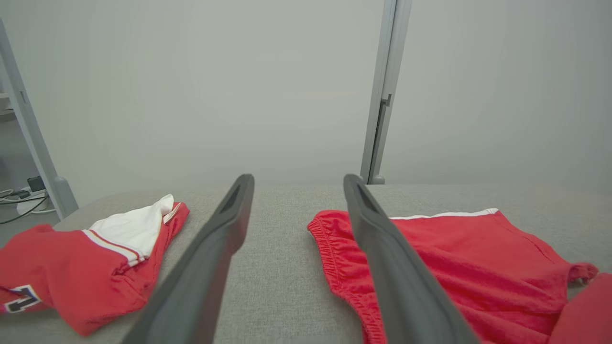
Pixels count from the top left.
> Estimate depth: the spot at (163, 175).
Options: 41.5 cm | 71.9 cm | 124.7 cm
71.9 cm
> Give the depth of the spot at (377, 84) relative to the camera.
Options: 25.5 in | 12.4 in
25.5 in
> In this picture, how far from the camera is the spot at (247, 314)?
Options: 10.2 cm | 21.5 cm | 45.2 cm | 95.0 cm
21.5 cm
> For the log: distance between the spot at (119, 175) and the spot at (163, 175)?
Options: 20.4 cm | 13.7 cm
13.7 cm
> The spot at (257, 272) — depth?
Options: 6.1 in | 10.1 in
10.1 in
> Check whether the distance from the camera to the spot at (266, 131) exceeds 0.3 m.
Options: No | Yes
Yes
